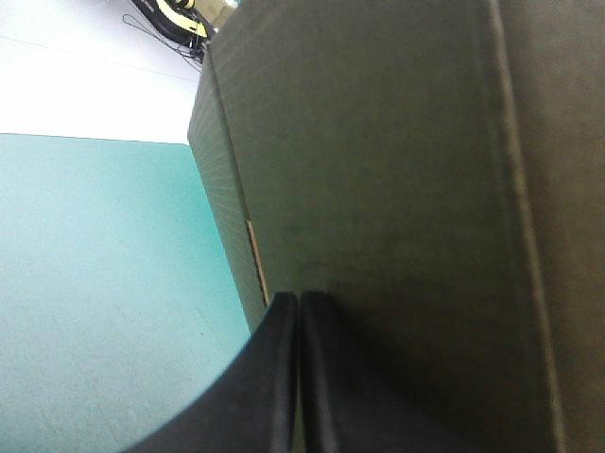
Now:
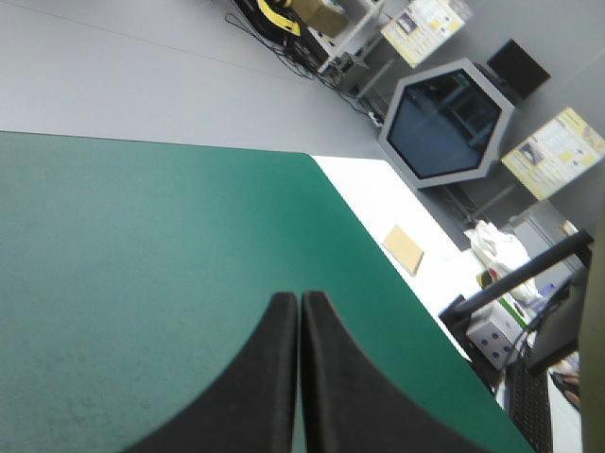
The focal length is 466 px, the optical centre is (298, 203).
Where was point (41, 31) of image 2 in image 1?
out of view
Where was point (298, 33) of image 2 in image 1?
[204, 34]
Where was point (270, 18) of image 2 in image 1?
[172, 19]
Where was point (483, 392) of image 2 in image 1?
hidden
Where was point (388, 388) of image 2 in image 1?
on the gripper
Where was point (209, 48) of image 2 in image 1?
[105, 50]
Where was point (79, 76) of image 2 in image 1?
out of view
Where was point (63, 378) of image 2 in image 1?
out of view
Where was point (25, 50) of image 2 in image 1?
out of view
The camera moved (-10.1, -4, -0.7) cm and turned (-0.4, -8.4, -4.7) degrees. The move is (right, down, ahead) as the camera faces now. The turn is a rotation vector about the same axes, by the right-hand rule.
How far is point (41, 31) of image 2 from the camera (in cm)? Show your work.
Same point in image 1: out of view, so can't triangulate
Depth ≈ 212.9 cm
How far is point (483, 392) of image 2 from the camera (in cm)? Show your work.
Same point in image 1: hidden, so can't triangulate
Depth ≈ 84.1 cm
